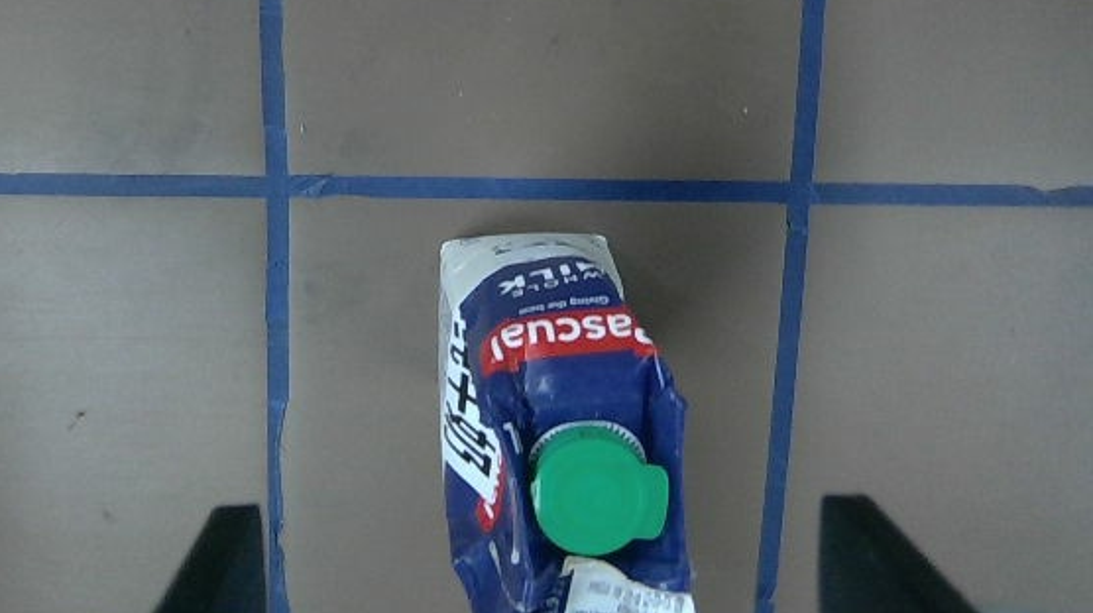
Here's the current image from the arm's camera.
**Question:** In the real world, how wide is the green cap? Reply in plain English.
**Answer:** Side to side, the width of the green cap is about 3.5 cm.

**Question:** How far back from the lens is the green cap? Reply in plain English.
**Answer:** In camera coordinates, the green cap has a depth of 23.4 cm.

